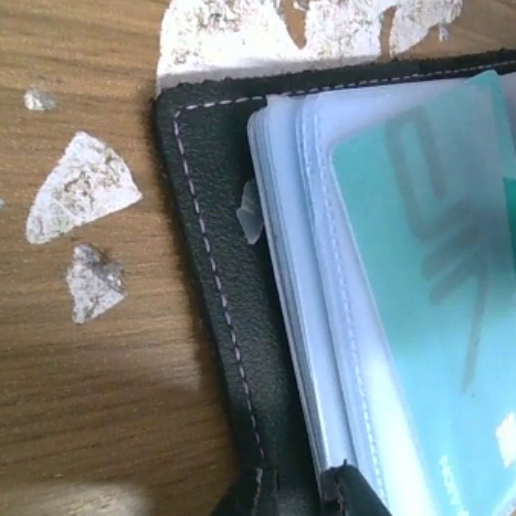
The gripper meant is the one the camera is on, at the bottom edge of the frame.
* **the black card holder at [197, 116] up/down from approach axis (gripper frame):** 2.2 in up.
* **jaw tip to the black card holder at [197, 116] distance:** 2.5 in.
